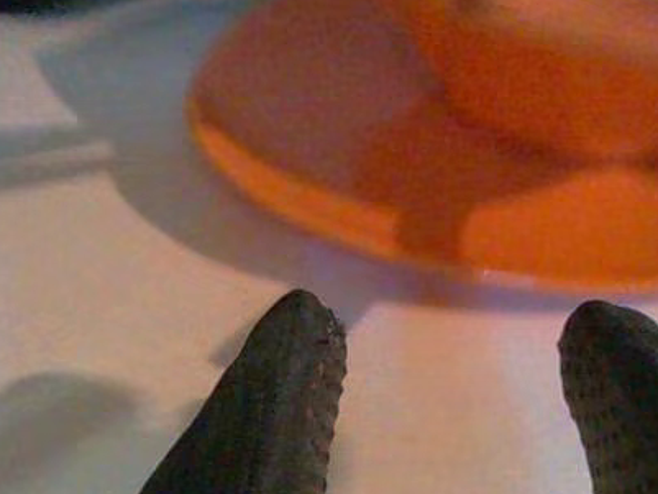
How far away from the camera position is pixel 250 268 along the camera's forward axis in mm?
174

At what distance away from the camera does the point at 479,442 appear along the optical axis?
13.4cm

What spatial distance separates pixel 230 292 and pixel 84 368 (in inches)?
1.47

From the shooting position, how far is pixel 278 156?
19.5 centimetres

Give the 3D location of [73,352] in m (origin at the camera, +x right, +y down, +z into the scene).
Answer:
(-0.057, 0.024, 0.154)

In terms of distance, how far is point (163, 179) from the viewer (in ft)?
0.668

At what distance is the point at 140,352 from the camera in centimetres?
15.4

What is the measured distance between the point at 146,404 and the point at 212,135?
0.083 meters

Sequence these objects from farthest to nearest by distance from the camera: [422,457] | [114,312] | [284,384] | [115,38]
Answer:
[115,38], [114,312], [422,457], [284,384]

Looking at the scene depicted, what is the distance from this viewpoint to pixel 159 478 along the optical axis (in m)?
0.067

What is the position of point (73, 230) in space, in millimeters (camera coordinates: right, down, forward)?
(-69, -4, 187)

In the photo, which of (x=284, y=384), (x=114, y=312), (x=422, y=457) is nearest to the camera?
(x=284, y=384)

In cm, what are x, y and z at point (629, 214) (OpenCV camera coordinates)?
(8.7, -1.0, 18.4)

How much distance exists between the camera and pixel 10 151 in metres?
0.216

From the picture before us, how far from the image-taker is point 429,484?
4.99 inches

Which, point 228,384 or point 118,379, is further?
point 118,379

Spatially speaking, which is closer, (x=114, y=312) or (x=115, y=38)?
(x=114, y=312)

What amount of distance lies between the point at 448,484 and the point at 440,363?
0.101 ft

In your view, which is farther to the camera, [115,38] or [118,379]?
[115,38]

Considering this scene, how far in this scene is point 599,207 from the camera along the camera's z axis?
0.613 ft

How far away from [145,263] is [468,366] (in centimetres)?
8.7

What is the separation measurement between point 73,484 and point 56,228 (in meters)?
0.082

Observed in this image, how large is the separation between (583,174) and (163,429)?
0.461 feet
